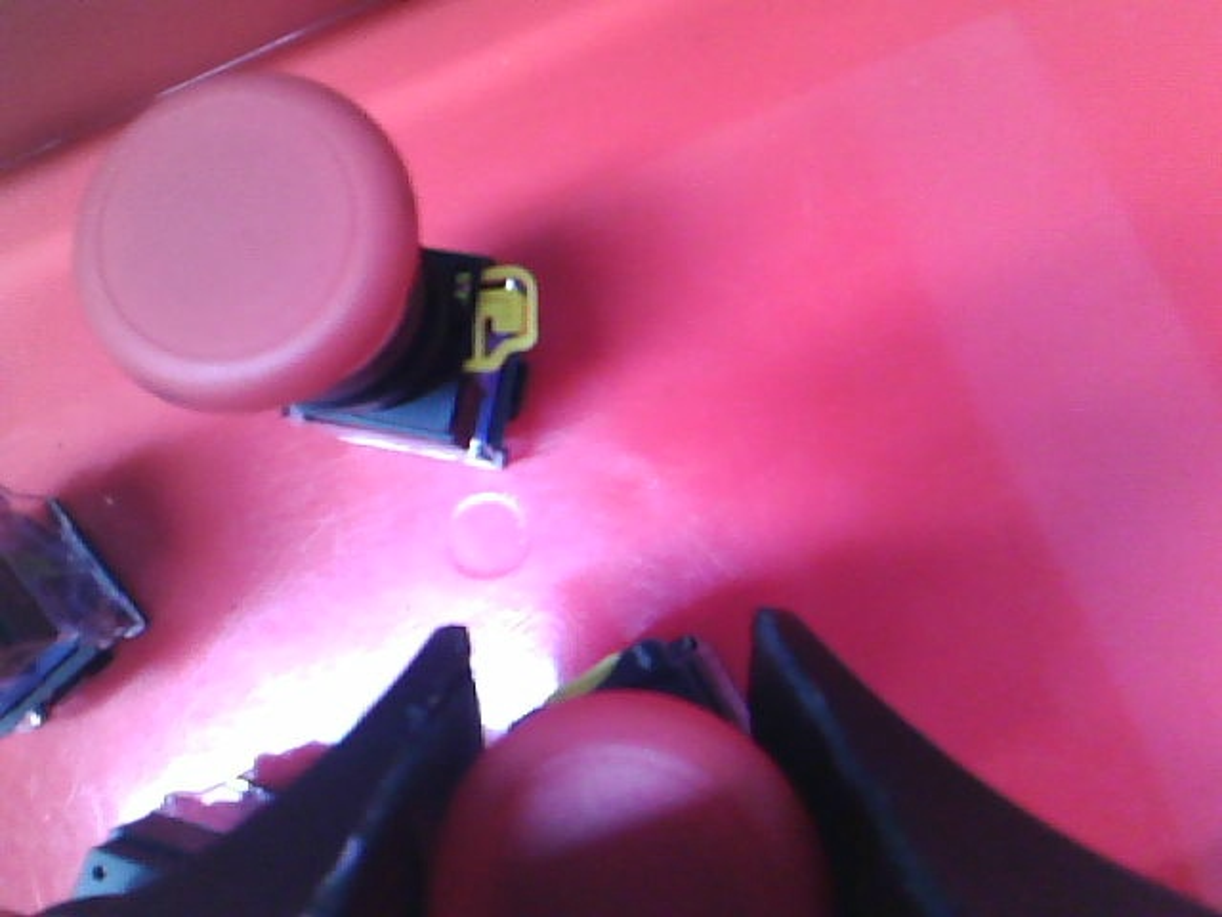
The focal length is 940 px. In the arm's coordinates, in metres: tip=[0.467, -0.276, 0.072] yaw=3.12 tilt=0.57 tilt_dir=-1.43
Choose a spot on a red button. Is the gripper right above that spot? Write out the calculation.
Red button: at (631, 803)
Where the gripper would land: (629, 694)
Offset right in the image ≈ 0.003 m
Offset up in the image ≈ -0.007 m
Image right, in the arm's axes = (cos(yaw), sin(yaw)) = (cos(3.12), sin(3.12)) = (-1.000, 0.022)
Image up, in the arm's axes = (-sin(yaw), cos(yaw)) = (-0.022, -1.000)
Move = offset right × image right + offset up × image up = 0.003 × (-1.000, 0.022) + (-0.007) × (-0.022, -1.000) = (-0.003, 0.007) m
Goal = tip + move = (0.467, -0.276) + (-0.003, 0.007) = (0.464, -0.269) m
Distance to move = √((-0.003)² + 0.007²) = 0.008 m
Lined up (within 0.02 m)? 0.008 < 0.02, so yes
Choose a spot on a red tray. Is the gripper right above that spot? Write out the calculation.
Red tray: at (915, 287)
Where the gripper would land: (629, 694)
Offset right in the image ≈ 0.048 m
Offset up in the image ≈ 0.066 m
Image right, in the arm's axes = (cos(yaw), sin(yaw)) = (cos(3.12), sin(3.12)) = (-1.000, 0.022)
Image up, in the arm's axes = (-sin(yaw), cos(yaw)) = (-0.022, -1.000)
Move = offset right × image right + offset up × image up = 0.048 × (-1.000, 0.022) + 0.066 × (-0.022, -1.000) = (-0.049, -0.065) m
Goal = tip + move = (0.467, -0.276) + (-0.049, -0.065) = (0.418, -0.341) m
Distance to move = √((-0.049)² + (-0.065)²) = 0.081 m
Lined up (within 0.02 m)? 0.081 ≥ 0.02, so no
